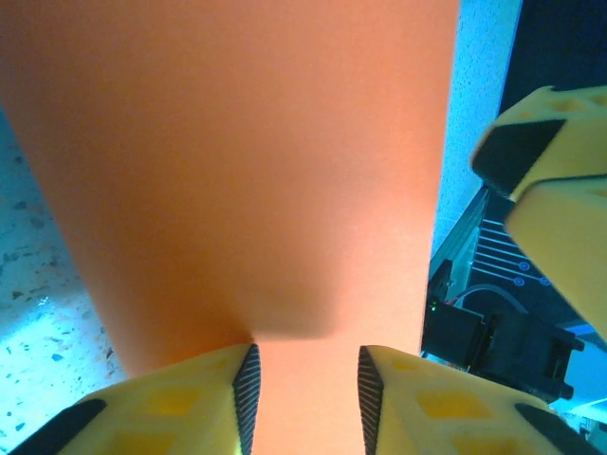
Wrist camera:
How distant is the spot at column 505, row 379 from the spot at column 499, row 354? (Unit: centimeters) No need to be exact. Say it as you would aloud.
two centimetres
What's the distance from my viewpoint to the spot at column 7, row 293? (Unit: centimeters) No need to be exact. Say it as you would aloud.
nine centimetres
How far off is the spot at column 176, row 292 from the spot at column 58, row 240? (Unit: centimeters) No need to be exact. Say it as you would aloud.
three centimetres
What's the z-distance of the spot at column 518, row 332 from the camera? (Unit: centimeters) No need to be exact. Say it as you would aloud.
thirty-seven centimetres
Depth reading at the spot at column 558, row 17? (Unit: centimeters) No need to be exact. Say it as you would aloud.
forty-nine centimetres
